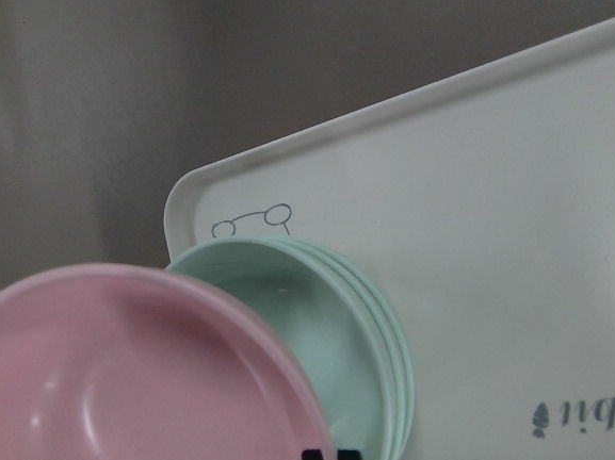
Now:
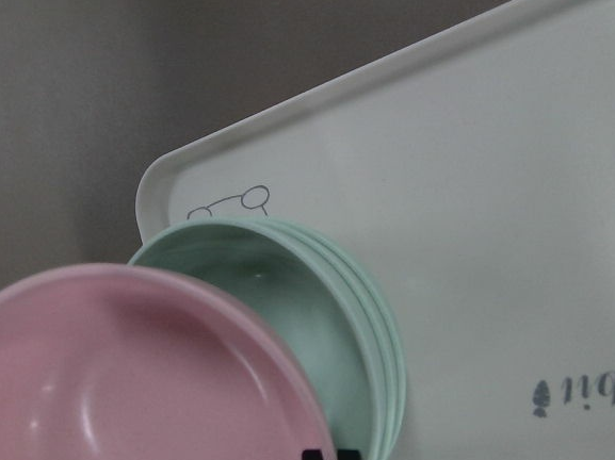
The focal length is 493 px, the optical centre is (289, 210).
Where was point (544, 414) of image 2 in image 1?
[542, 435]
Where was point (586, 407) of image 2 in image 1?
[583, 430]
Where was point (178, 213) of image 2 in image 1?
[203, 225]
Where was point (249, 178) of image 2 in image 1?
[273, 196]
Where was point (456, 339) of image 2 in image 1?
[463, 359]
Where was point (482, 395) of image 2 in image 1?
[484, 414]
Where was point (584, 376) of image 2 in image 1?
[582, 401]
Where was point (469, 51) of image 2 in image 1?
[487, 92]
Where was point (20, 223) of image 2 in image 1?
[50, 225]
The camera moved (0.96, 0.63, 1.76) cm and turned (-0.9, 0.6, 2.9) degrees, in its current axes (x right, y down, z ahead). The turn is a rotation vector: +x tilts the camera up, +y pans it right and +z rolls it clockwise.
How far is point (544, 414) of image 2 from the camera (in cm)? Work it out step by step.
Same point in image 1: (542, 435)
Lens distortion: small
With the camera's turn undone = (542, 435) rotated by (0.9, -0.6, -2.9) degrees = (545, 412)
Parallax in y = 412 − 414 = -2 px, too small to triangulate
Estimated depth ≈ 22.6 cm
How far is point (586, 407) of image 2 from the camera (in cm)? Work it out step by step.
Same point in image 1: (583, 430)
Lens distortion: small
With the camera's turn undone = (583, 430) rotated by (0.9, -0.6, -2.9) degrees = (585, 405)
Parallax in y = 405 − 407 = -2 px, too small to triangulate
Estimated depth ≈ 21.9 cm
